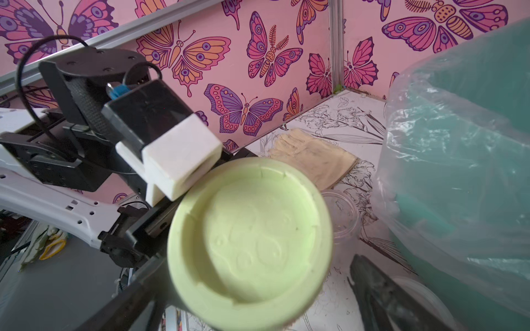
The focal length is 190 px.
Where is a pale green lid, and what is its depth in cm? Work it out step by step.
Pixel: (251, 238)
Edges: (167, 244), (332, 244)
Size in the image = 332 - 167 = 165 px
Actual size ≈ 6.8 cm
Depth = focal length · actual size / size in the image = 190 · 6.8 / 165 = 7.8 cm
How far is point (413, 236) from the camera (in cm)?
19.5
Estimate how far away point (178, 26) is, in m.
0.49
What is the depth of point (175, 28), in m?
0.49
